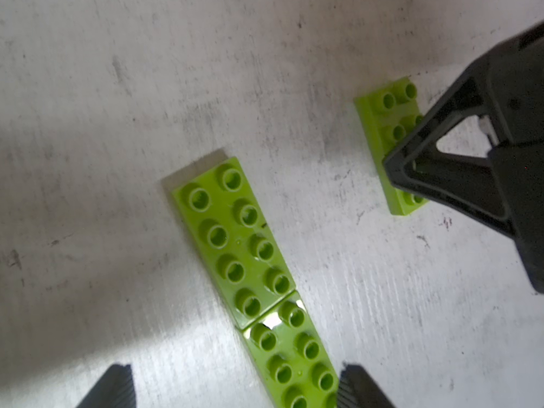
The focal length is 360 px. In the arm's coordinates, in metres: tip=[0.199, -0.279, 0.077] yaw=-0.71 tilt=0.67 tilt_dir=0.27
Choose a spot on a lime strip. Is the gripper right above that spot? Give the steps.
Lime strip: pixel (253, 292)
Spot straight below the gripper: (176, 317)
Gap right in the picture: about 0.031 m
Gap up in the picture: about 0.010 m
Picture right, in the arm's axes = (cos(yaw), sin(yaw)) = (cos(-0.71), sin(-0.71)) = (0.758, -0.652)
Picture up, in the arm's axes = (-sin(yaw), cos(yaw)) = (0.652, 0.758)
Move = gap right * picture right + gap up * picture up = 0.031 * (0.758, -0.652) + 0.010 * (0.652, 0.758) = (0.030, -0.013) m
New position = tip + move = (0.199, -0.279) + (0.030, -0.013) = (0.229, -0.292) m
Length of the move = sqrt(0.030^2 + (-0.013)^2) = 0.033 m
Lined up (within 0.02 m)? 0.033 >= 0.02, so no
